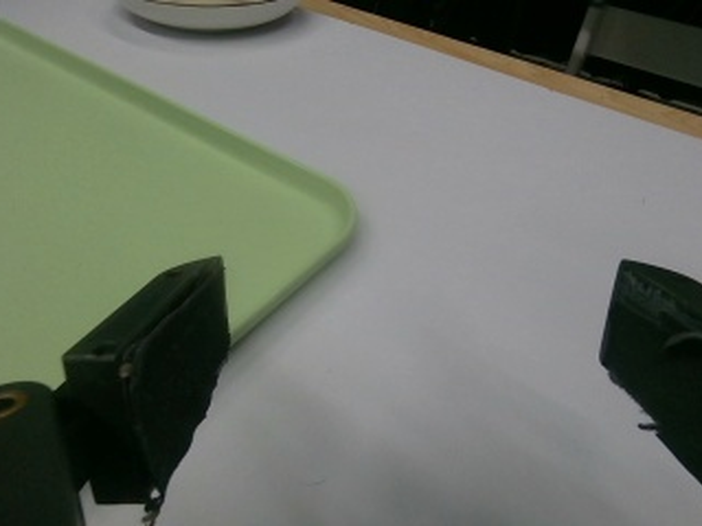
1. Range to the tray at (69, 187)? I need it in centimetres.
25.2 centimetres
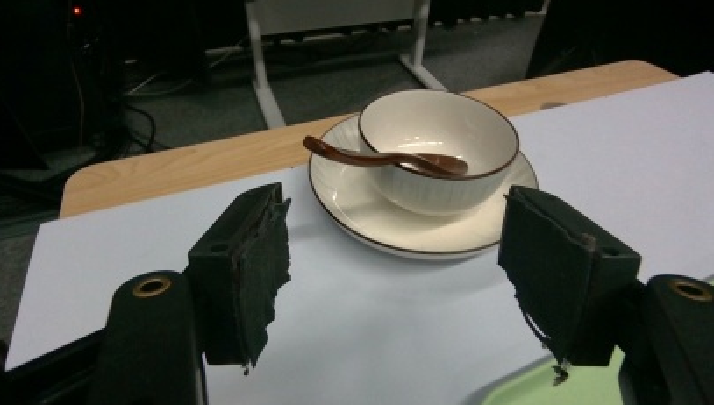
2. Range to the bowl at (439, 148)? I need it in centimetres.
31.7 centimetres
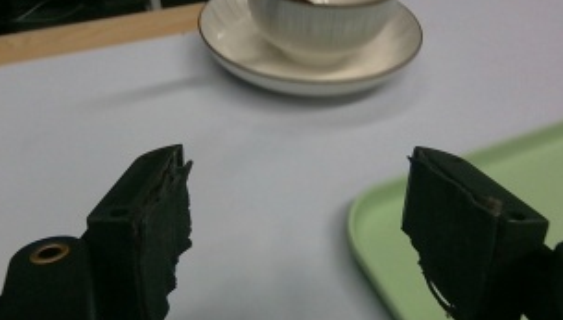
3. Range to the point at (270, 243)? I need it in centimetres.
21.7 centimetres
